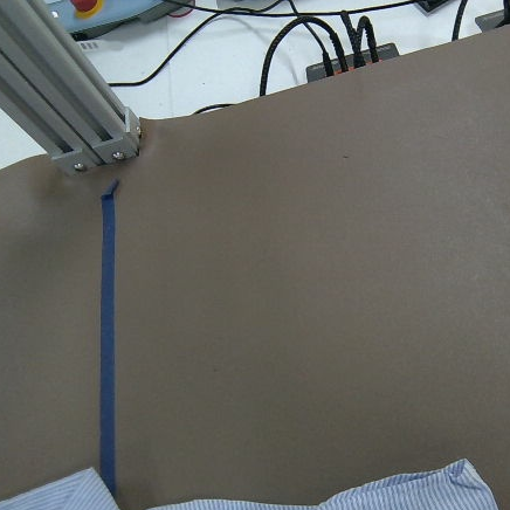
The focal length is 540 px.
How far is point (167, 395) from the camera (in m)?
0.343
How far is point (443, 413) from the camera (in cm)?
30.5
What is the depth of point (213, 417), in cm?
33.1
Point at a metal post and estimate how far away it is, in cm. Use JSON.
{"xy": [11, 46], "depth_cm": 32.4}
